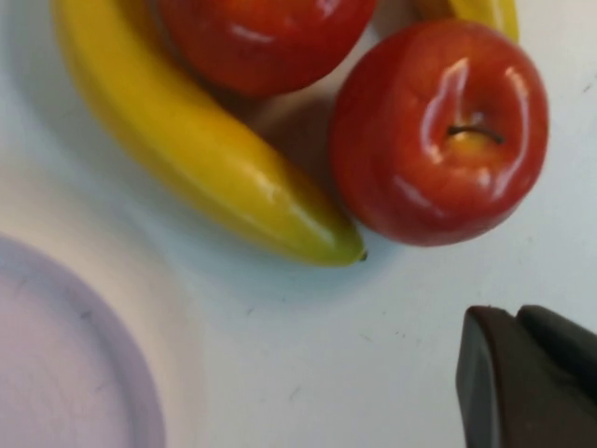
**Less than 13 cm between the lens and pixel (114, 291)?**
no

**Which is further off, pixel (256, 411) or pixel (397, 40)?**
pixel (256, 411)

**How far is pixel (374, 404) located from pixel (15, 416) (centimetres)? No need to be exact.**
16

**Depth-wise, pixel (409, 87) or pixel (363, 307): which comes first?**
pixel (409, 87)

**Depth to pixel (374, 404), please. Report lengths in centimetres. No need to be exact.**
26

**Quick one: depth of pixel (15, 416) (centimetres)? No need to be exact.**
25

